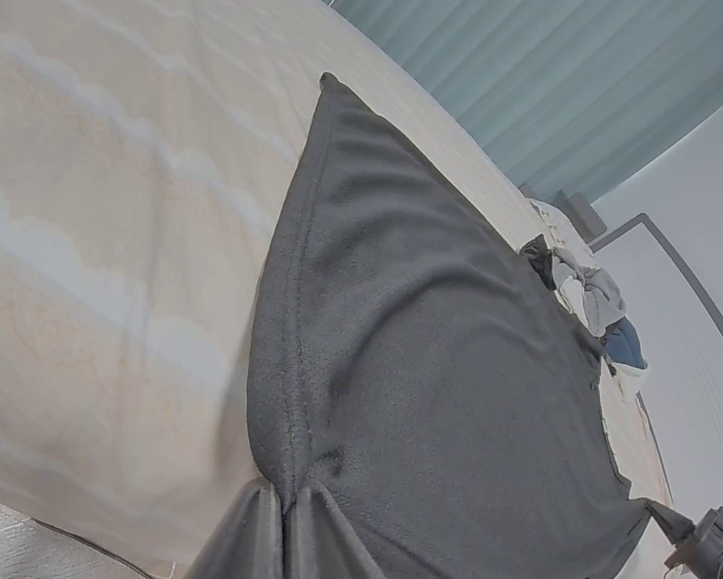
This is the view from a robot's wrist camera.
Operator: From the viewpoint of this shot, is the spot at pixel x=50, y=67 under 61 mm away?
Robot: no
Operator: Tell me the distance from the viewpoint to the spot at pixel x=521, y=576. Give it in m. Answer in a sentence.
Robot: The camera sees the spot at pixel x=521, y=576 at a depth of 0.167 m.
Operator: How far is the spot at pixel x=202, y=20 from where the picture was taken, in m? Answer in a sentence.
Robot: The distance between the lens and the spot at pixel x=202, y=20 is 0.240 m.
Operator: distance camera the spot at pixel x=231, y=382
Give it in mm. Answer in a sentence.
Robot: The spot at pixel x=231, y=382 has a depth from the camera of 108 mm.
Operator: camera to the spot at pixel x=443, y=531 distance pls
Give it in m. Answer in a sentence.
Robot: The distance between the lens and the spot at pixel x=443, y=531 is 0.140 m.
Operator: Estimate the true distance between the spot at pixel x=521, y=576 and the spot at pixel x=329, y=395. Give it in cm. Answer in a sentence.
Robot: The vector from the spot at pixel x=521, y=576 to the spot at pixel x=329, y=395 has a length of 17.2 cm.
